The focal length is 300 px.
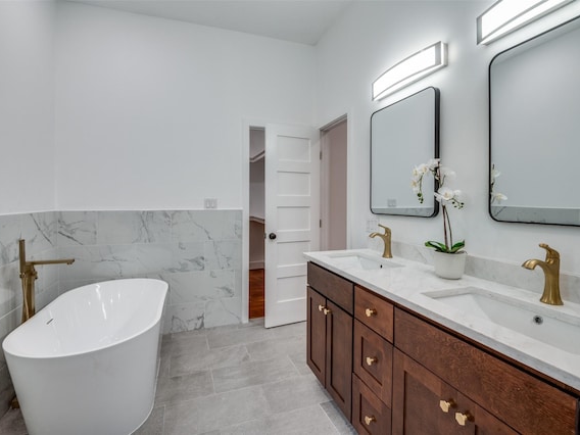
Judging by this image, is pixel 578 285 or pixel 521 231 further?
pixel 521 231

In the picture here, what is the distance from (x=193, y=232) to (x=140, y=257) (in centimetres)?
53

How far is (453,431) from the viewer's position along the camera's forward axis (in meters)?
0.97

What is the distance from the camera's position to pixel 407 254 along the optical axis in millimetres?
1955

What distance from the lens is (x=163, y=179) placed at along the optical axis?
2.94 m

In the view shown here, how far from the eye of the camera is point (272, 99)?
3261 mm

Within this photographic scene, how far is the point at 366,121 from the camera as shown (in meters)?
2.43

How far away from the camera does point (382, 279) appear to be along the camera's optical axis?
1470mm

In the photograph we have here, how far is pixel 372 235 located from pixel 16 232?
2361mm

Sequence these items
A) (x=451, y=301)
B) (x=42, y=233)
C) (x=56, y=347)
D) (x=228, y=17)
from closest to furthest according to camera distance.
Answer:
(x=451, y=301)
(x=56, y=347)
(x=42, y=233)
(x=228, y=17)

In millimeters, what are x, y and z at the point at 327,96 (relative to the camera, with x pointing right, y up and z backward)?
(384, 1241, -3113)

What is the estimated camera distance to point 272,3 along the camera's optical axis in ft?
8.73

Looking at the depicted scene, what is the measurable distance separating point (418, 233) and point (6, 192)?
2.63 meters

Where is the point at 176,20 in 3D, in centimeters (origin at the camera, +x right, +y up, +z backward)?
(-109, 189, -294)

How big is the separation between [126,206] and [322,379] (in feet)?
7.44

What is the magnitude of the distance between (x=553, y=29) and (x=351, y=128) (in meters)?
1.54

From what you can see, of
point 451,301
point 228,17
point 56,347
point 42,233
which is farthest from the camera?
point 228,17

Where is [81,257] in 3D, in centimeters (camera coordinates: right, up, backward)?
(-187, -36, -276)

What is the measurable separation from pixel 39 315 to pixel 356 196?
2.36m

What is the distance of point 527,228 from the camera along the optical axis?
4.18ft

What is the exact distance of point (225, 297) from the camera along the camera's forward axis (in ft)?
10.4

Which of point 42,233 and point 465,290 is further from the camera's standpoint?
point 42,233

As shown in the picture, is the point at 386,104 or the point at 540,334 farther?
the point at 386,104
